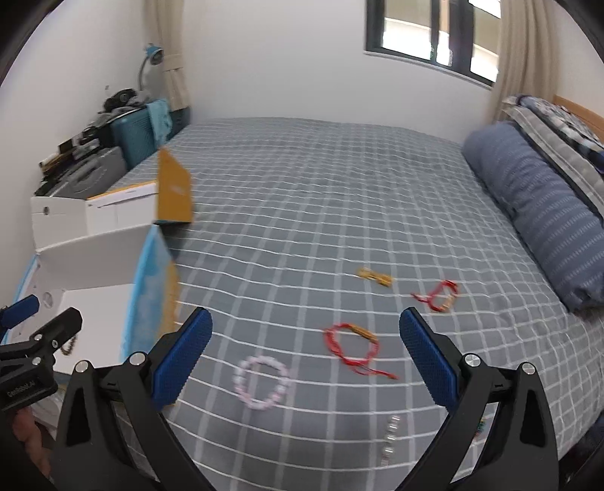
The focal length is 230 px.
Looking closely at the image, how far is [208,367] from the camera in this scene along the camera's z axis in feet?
0.822

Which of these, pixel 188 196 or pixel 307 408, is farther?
pixel 188 196

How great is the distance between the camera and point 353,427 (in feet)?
0.656

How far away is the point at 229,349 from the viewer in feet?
0.891

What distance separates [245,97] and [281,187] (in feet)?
2.509

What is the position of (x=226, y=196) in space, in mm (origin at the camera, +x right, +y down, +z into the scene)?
(-217, -130, 583)

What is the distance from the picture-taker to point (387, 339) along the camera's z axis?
0.287 m

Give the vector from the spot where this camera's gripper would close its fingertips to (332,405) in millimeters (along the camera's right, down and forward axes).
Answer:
(27, 149, 93)

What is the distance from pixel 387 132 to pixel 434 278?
2.675ft

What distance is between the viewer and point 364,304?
332 mm

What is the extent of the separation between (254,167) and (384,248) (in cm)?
51.5

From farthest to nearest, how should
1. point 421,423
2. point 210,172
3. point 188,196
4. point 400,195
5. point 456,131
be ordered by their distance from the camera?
point 456,131 > point 210,172 > point 400,195 > point 188,196 > point 421,423

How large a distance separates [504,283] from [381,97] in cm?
97.3

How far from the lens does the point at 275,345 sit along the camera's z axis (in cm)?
28.1

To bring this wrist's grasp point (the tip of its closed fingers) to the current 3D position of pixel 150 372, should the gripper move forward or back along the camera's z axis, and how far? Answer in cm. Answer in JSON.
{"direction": "back", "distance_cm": 7.3}

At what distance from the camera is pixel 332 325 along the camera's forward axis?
304mm

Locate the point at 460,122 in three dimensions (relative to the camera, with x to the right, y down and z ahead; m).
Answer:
(0.783, -0.633, 0.883)

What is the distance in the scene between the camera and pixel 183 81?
90.4 cm

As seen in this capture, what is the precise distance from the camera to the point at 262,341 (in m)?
0.285

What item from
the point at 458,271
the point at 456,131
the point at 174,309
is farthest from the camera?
the point at 456,131

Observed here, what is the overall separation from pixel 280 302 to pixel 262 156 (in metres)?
0.645

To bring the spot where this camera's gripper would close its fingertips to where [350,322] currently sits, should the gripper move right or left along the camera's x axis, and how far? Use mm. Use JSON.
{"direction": "right", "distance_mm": 57}

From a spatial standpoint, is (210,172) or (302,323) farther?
(210,172)

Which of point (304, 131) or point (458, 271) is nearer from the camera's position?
point (458, 271)

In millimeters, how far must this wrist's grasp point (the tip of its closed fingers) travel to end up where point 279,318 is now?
199

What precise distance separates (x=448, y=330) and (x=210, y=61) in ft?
4.758

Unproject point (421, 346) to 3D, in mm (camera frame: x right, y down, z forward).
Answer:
(47, 42, 83)
